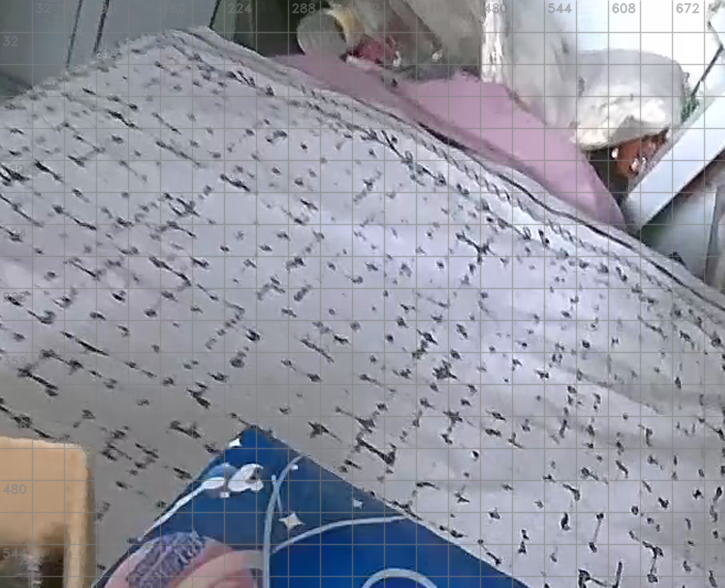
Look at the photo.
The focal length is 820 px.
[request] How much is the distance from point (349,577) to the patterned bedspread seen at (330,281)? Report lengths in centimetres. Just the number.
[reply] 40.6
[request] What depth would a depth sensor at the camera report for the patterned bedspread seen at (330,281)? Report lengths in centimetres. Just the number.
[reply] 53.4
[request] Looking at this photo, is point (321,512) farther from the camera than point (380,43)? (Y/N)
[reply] N
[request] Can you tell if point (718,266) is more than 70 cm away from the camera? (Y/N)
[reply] Y
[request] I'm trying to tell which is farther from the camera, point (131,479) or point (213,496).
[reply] point (131,479)
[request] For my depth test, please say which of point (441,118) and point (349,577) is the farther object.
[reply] point (441,118)
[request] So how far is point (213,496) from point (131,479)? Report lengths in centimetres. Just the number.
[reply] 23.5
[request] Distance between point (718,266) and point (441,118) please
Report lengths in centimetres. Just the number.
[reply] 48.1
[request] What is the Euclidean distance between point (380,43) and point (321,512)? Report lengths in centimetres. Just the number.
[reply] 87.5
